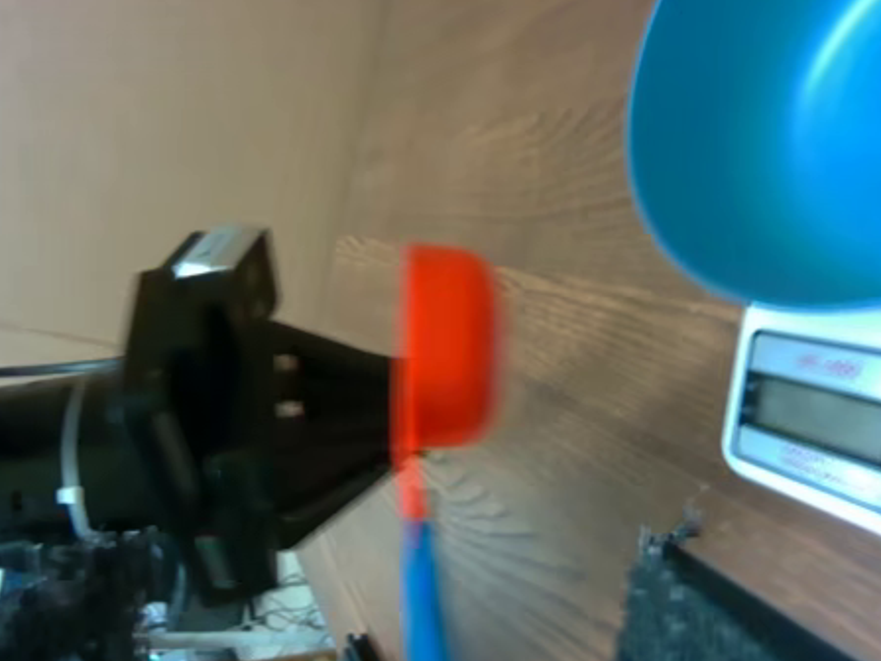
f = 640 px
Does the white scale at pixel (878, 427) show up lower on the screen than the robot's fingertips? No.
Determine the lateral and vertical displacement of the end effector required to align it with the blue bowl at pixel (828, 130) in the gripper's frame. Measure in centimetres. It's 15.6 centimetres right and 4.3 centimetres up.
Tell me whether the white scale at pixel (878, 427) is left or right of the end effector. Right!
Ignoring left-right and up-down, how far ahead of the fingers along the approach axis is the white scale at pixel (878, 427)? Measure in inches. About 4.5 inches along the axis.
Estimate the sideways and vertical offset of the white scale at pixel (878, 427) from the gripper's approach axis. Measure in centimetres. Go 16.7 centimetres right and 4.9 centimetres down.
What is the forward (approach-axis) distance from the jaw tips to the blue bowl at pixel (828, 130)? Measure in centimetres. 16.7 centimetres more.
